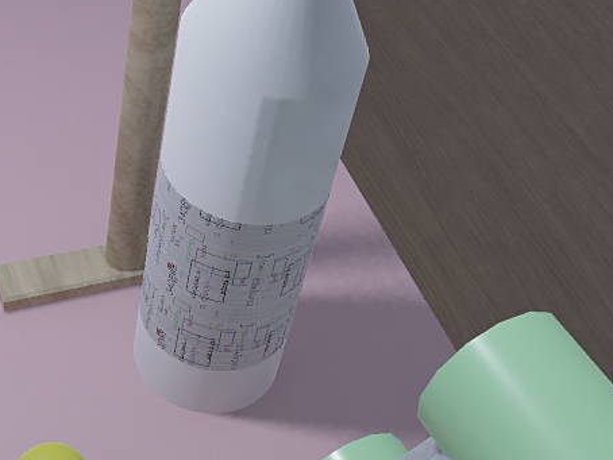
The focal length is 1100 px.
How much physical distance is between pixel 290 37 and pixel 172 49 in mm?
124

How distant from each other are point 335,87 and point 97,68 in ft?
1.303

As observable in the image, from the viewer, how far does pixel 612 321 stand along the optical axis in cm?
194.8

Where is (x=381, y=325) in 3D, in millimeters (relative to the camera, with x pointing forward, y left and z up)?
(708, -48, -61)

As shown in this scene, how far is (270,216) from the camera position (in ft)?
1.721

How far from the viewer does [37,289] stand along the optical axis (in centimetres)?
65.7

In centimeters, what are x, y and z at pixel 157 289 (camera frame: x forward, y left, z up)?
(58.6, 7.9, -3.2)

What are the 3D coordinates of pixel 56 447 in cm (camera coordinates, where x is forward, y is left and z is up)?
(55.5, 12.7, -11.0)

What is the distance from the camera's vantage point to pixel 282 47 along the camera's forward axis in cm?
46.7

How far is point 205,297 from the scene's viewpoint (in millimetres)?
565

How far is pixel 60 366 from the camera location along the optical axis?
636 mm

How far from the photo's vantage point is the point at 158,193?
55.6cm

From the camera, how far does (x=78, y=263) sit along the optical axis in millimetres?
678

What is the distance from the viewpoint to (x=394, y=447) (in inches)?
18.32
